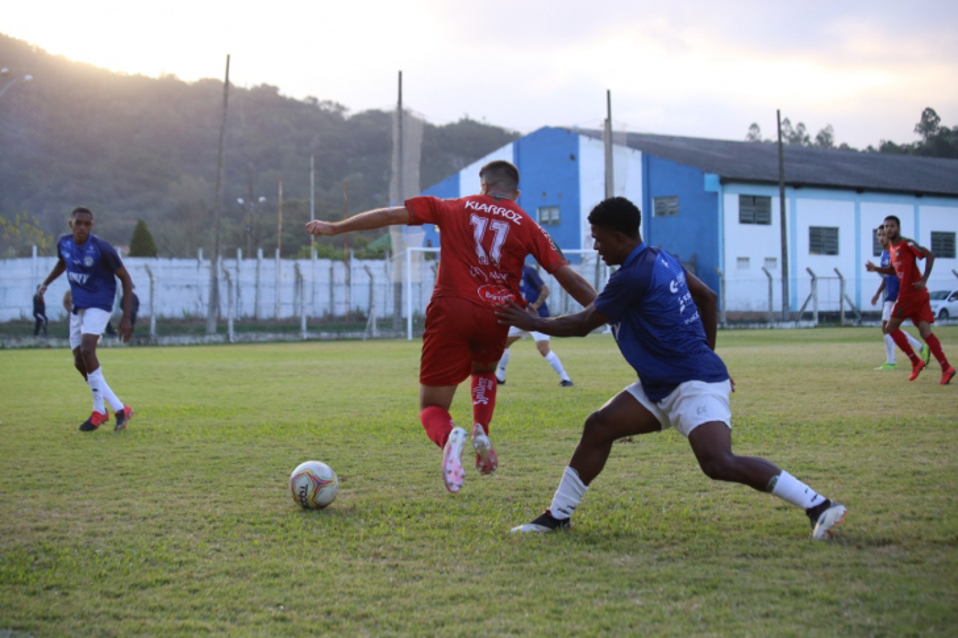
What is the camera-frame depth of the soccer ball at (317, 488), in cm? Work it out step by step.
Opposite edges: (289, 484), (338, 484)
Real span parallel to the image plane ~ 29.1 cm
Span in the image = 338 - 289 = 49 px
Focal length ~ 890 px
Depth = focal length * real span / span in the image = 890 * 29.1 / 49 = 528.6 cm
